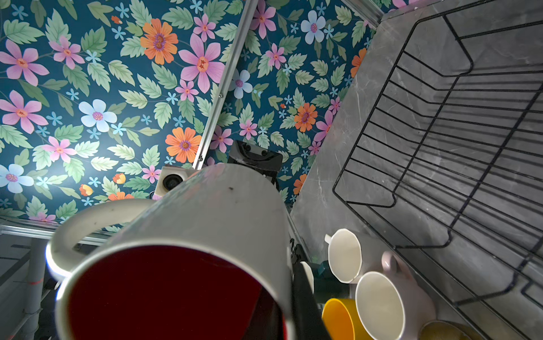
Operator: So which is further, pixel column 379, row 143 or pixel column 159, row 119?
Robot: pixel column 159, row 119
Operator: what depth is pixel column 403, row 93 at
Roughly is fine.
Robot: 46 cm
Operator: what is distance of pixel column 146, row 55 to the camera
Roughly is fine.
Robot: 55 cm
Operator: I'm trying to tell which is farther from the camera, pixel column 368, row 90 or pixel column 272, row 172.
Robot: pixel column 368, row 90
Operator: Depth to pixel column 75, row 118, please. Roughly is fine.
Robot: 56 cm
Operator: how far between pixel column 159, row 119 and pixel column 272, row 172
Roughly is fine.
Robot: 57 cm
